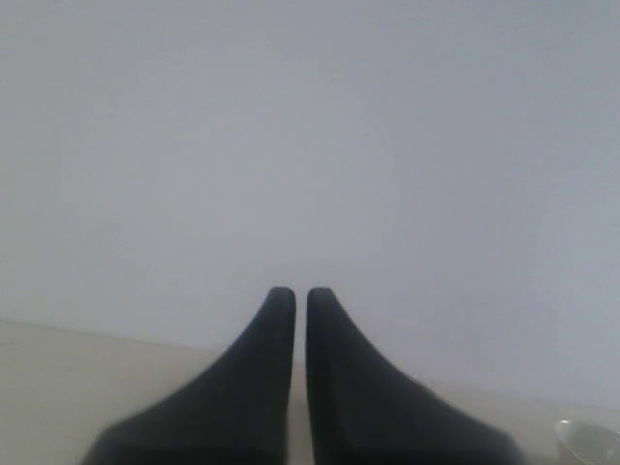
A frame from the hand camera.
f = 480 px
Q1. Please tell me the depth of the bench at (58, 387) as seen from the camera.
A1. 570 mm

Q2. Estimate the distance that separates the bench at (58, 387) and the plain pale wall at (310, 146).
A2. 428 mm

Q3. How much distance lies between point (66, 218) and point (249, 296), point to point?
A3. 270 mm

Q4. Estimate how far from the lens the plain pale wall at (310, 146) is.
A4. 646 mm

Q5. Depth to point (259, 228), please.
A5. 674 mm

